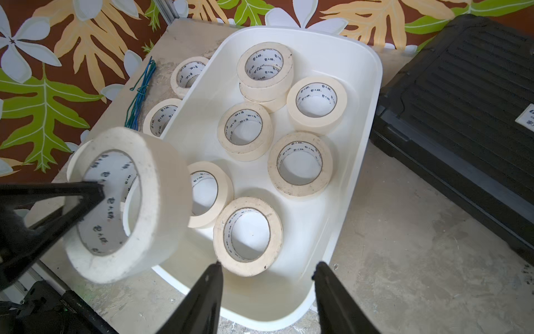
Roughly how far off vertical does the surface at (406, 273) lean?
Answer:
90°
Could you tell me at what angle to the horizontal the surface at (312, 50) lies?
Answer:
79°
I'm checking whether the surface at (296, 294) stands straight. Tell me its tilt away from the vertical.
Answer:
9°
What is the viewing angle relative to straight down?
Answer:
23°
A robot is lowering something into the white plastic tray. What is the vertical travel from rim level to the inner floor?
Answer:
89 mm
